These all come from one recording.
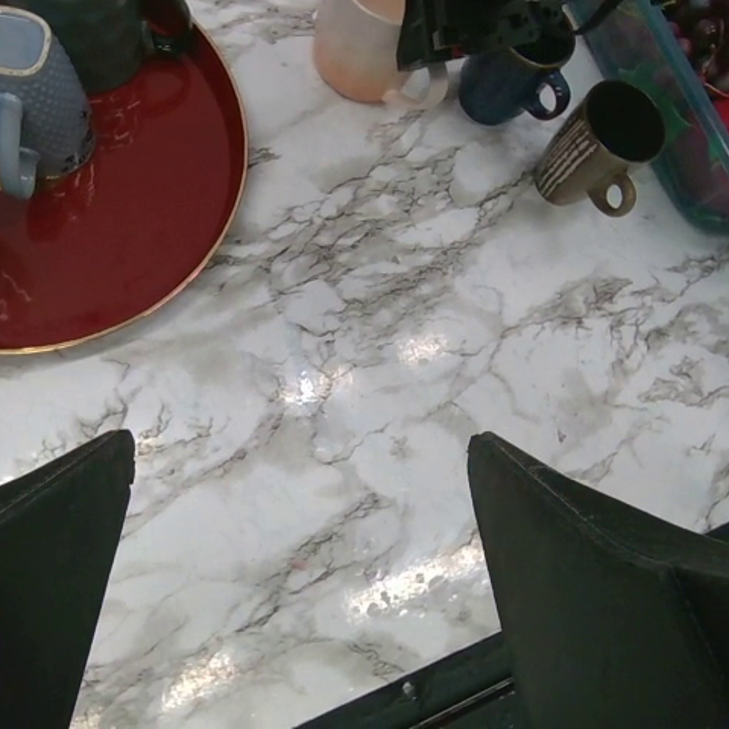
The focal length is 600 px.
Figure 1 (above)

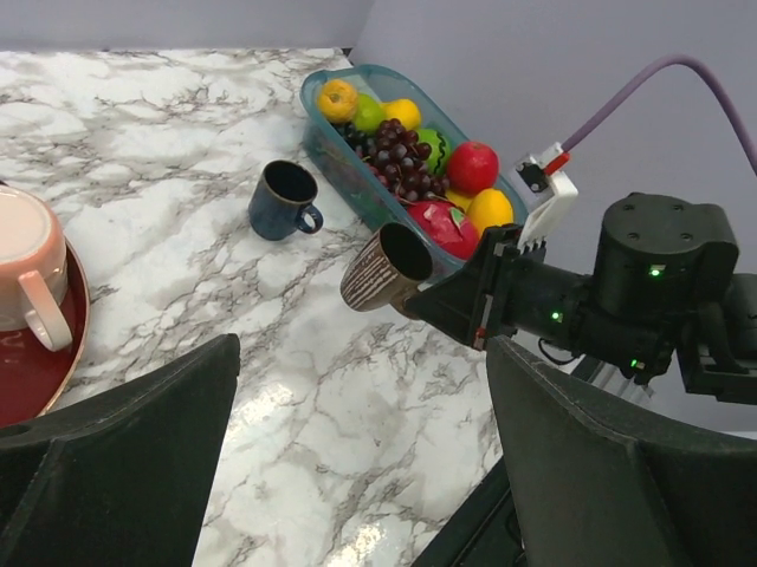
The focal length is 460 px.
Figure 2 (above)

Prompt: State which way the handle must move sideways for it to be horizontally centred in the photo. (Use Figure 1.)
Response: Right.

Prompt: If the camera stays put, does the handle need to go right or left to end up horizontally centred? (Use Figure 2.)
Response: Right.

